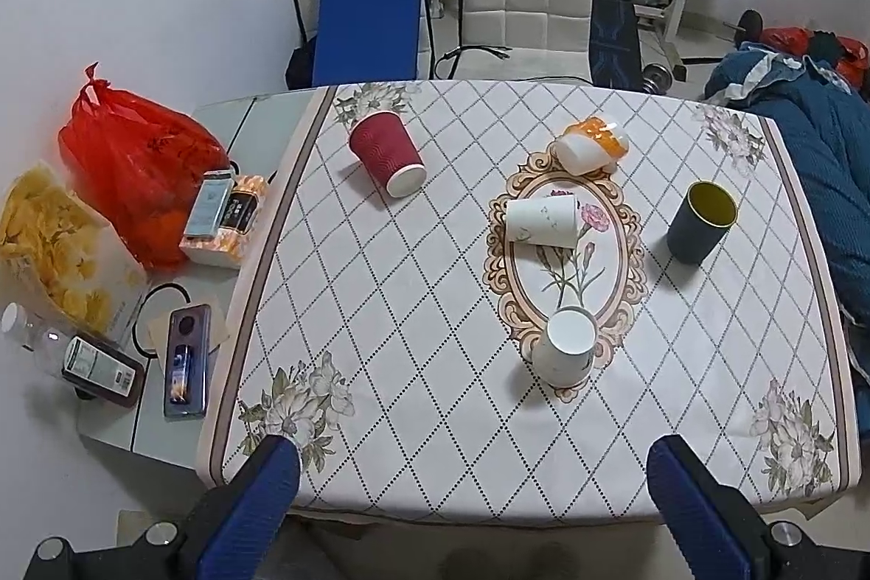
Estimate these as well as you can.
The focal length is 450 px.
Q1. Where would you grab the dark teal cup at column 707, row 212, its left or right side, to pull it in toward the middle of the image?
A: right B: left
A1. B

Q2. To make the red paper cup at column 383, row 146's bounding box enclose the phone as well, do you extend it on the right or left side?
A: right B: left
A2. B

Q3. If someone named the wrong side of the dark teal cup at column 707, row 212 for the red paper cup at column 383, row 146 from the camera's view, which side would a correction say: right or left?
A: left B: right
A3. A

